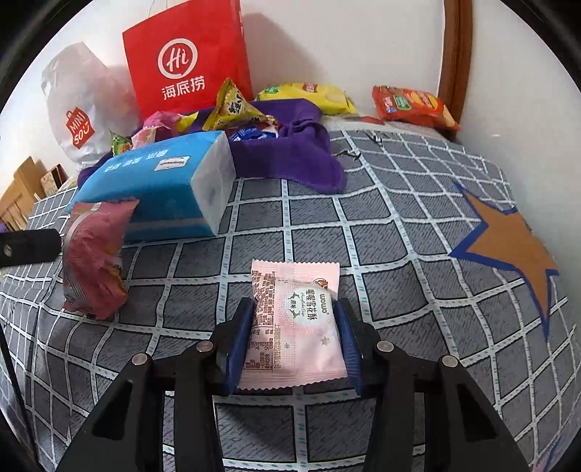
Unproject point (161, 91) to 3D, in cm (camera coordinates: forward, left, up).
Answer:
(29.7, 25.9, 30.1)

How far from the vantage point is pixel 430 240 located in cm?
15.1

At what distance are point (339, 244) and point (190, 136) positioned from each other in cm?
15.5

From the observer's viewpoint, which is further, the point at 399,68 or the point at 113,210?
the point at 399,68

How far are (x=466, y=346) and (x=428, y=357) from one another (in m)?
0.029

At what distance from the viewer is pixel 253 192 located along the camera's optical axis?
7.85 inches

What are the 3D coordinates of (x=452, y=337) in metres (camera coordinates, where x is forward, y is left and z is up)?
(0.098, -0.091, -0.052)

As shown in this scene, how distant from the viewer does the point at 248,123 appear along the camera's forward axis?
0.253 m

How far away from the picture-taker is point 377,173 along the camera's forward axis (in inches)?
8.11

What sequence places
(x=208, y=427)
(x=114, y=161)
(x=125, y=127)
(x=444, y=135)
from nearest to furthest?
(x=208, y=427) < (x=114, y=161) < (x=125, y=127) < (x=444, y=135)

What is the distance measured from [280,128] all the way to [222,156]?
0.145 m

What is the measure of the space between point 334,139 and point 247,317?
0.249 metres

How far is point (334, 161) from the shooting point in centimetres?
20.3

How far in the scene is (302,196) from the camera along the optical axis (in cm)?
19.3

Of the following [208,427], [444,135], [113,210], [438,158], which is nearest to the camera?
[208,427]

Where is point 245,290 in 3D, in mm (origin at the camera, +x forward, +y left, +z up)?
(136, 31, -27)

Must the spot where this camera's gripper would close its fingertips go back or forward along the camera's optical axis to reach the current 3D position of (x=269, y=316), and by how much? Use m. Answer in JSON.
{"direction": "back", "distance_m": 0.023}

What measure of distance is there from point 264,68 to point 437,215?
454 mm

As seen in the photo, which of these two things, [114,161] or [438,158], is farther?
[438,158]

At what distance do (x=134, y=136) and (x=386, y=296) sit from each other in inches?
13.88

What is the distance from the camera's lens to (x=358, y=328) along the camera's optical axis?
0.293 ft

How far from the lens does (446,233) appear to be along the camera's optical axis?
155 millimetres

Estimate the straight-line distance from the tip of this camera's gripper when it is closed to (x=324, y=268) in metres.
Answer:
0.029

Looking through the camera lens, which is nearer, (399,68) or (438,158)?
(438,158)

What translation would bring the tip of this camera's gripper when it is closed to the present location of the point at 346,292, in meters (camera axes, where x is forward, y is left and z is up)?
(0.003, -0.030, 0.009)

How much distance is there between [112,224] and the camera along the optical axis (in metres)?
0.110

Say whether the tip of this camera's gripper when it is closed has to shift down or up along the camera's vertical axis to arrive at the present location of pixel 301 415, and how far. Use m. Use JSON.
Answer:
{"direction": "down", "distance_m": 0.042}
